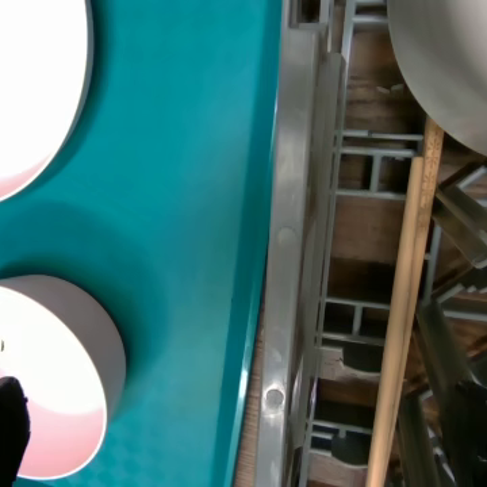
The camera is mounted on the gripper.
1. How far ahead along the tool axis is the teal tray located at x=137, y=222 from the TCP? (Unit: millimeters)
154
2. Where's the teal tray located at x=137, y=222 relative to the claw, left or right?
left
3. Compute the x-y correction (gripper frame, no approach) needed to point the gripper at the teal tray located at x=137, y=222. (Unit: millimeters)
left: 55; down: 20
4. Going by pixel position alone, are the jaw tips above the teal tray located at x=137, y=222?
no
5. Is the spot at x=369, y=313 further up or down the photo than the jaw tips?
up
